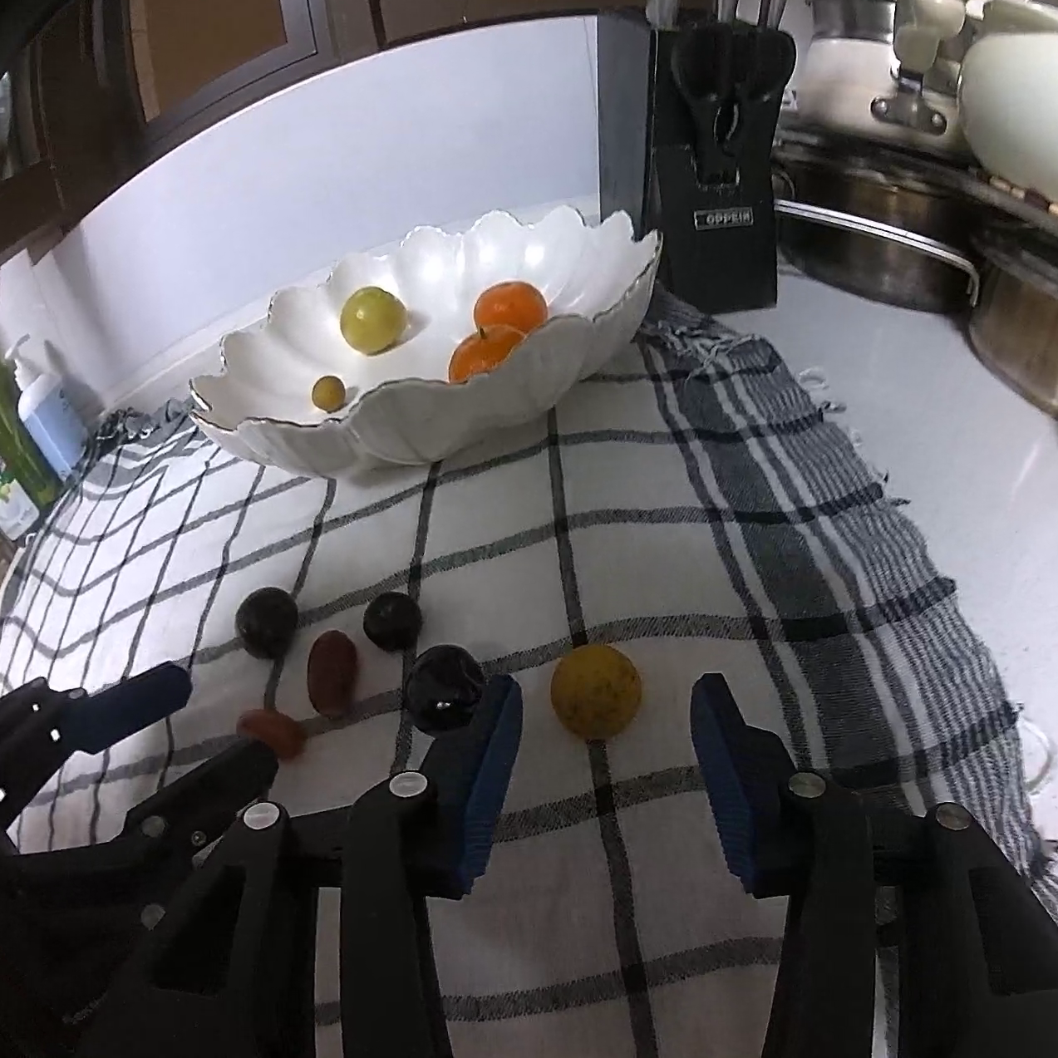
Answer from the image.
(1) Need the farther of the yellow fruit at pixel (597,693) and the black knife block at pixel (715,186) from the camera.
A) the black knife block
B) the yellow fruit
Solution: A)
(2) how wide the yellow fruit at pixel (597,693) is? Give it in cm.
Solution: 2.7 centimetres.
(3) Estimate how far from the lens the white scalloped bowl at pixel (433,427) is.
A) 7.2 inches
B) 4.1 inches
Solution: A)
